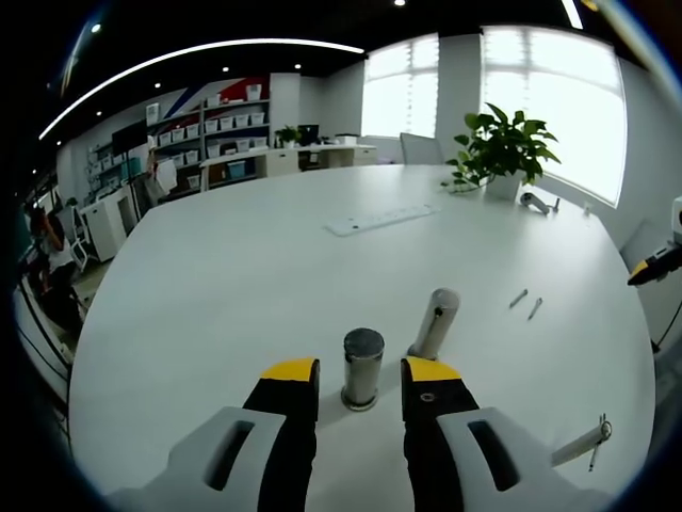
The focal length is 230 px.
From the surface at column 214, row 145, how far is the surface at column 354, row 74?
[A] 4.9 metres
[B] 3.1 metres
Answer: B
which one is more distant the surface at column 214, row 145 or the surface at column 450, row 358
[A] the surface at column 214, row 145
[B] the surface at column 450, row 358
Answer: A
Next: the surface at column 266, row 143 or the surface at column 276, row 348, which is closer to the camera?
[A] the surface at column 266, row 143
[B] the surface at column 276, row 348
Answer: B
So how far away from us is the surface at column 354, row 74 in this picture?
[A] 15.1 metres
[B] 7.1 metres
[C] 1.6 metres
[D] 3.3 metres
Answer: D
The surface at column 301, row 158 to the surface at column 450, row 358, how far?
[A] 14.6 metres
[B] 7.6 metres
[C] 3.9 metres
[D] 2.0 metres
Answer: C
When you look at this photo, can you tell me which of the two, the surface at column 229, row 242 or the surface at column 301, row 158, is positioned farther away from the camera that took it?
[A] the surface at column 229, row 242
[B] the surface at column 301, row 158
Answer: B
